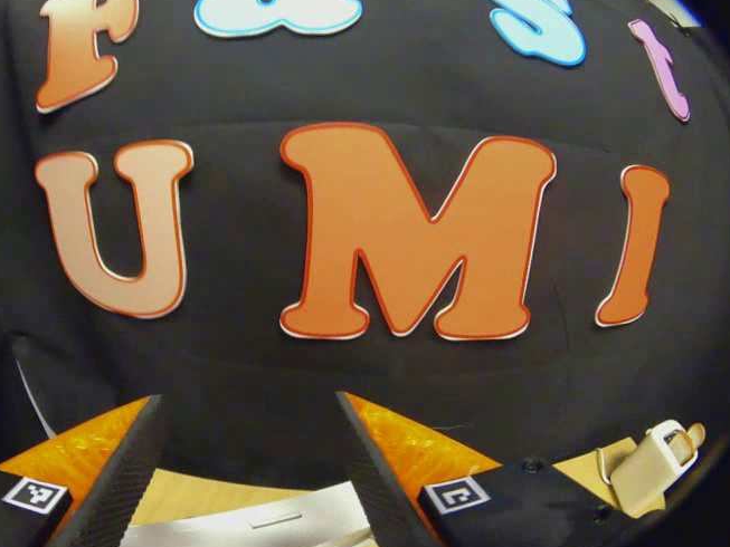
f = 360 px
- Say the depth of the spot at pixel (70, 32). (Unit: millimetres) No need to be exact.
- It's about 309mm away.
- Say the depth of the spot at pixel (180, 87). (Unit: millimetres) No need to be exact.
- It's about 373mm away.
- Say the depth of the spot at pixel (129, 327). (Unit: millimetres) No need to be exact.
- It's about 502mm away.
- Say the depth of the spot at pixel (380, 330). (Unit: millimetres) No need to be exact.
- It's about 495mm away.
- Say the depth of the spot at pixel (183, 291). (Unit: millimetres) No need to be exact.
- It's about 468mm away.
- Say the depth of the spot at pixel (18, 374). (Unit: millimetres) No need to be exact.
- It's about 484mm away.
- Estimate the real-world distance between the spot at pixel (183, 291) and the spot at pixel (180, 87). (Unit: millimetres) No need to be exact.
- Somewhere around 338mm.
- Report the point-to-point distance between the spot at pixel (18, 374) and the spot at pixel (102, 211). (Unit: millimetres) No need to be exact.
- Approximately 526mm.
